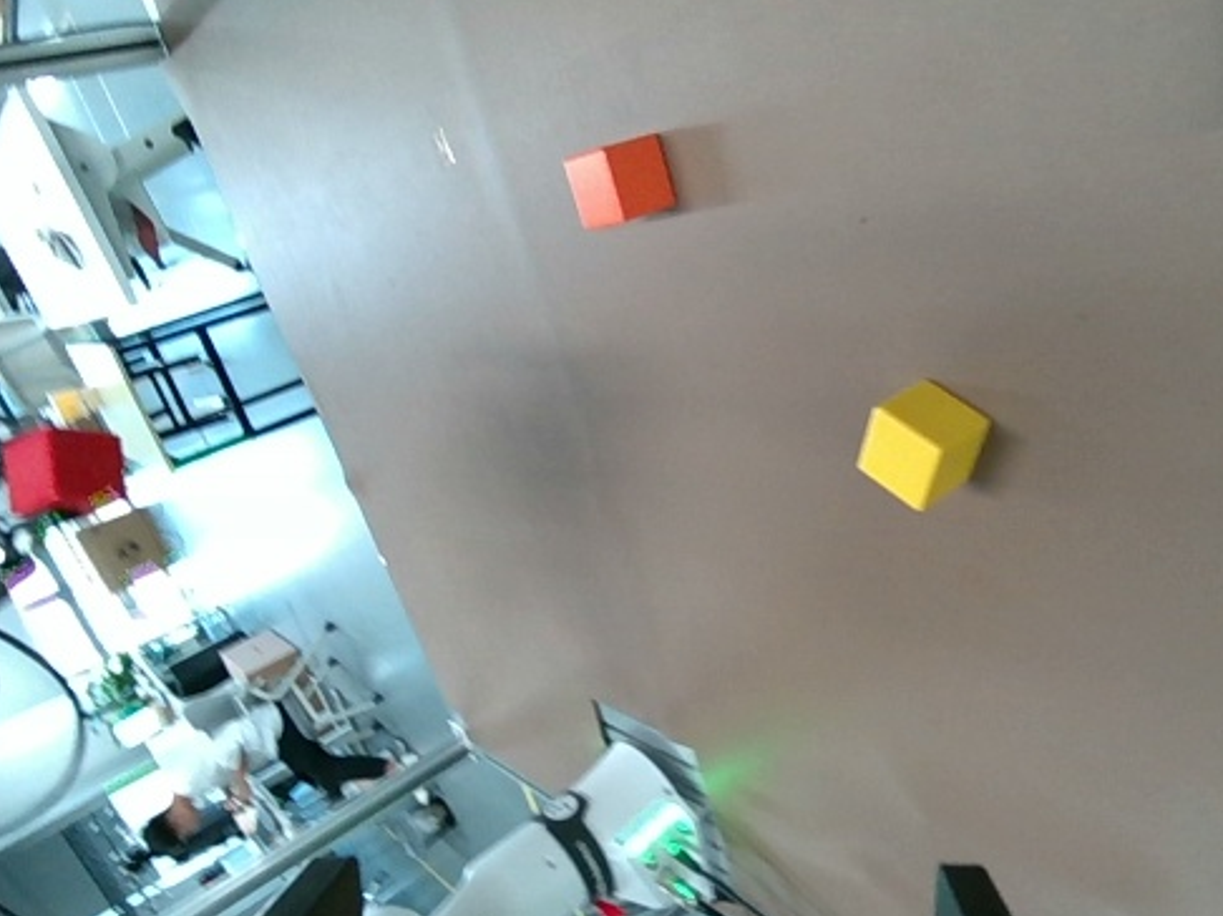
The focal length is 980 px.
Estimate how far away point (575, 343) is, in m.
0.878
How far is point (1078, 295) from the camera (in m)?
0.495
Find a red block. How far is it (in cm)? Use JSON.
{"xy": [620, 182], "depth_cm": 66.0}
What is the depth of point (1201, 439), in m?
0.479
